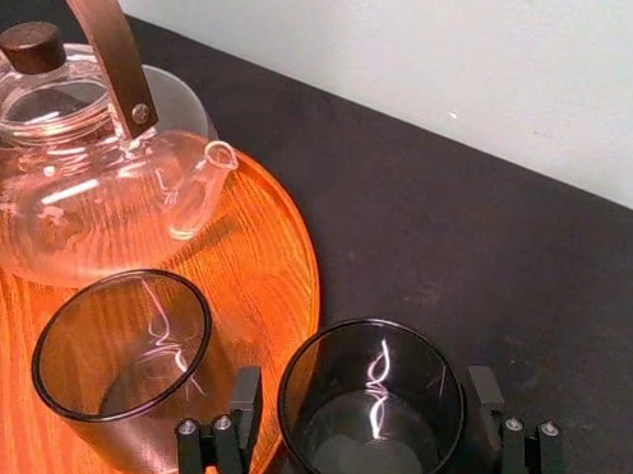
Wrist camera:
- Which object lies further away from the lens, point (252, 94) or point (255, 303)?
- Point (252, 94)
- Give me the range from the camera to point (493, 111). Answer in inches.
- 13.5 inches
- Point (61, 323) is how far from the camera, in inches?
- 8.1 inches
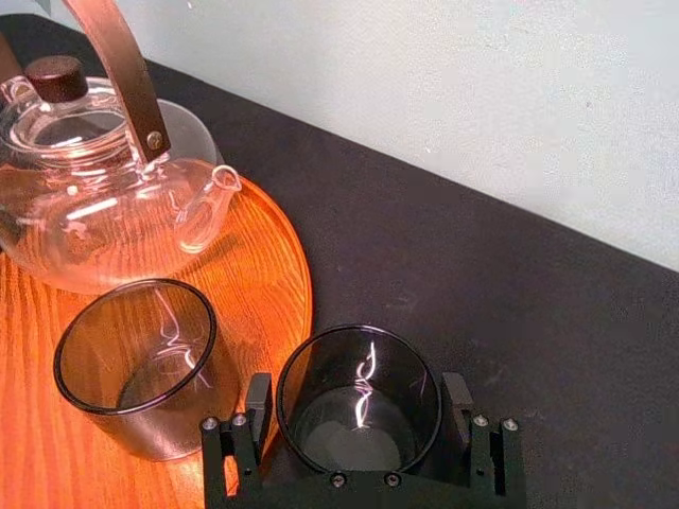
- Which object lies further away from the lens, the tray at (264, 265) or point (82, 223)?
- The tray at (264, 265)
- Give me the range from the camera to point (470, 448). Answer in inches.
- 5.7 inches
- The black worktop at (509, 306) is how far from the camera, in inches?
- 10.4 inches
